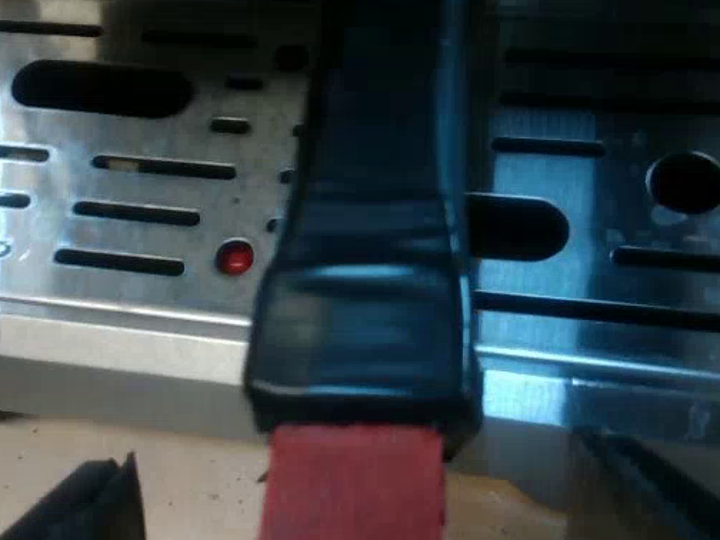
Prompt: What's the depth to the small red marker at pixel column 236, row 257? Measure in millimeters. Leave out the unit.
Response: 228

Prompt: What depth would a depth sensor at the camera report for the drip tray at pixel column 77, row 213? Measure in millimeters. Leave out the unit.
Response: 239

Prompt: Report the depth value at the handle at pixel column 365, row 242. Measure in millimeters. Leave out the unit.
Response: 110

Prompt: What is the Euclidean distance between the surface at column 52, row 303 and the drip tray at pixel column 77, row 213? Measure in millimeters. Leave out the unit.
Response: 28

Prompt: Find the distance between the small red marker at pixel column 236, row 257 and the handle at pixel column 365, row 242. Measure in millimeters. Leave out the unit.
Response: 123

